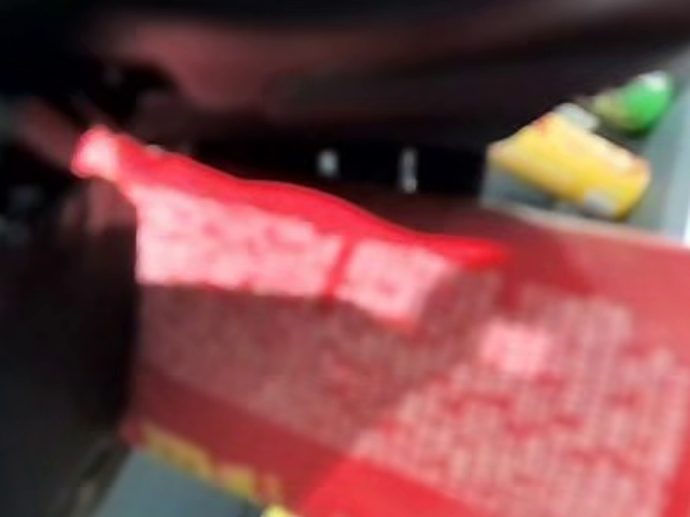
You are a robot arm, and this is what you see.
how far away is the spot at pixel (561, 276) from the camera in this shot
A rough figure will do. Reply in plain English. Maybe 8 centimeters.
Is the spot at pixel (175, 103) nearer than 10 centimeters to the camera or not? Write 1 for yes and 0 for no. 1
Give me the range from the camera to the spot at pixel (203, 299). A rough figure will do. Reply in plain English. Roughly 9 centimeters from the viewpoint.
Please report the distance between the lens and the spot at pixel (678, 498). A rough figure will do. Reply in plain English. 7 centimeters.
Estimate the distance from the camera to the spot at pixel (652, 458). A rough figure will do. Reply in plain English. 8 centimeters.
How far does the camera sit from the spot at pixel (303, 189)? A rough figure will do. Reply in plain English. Looks like 9 centimeters.
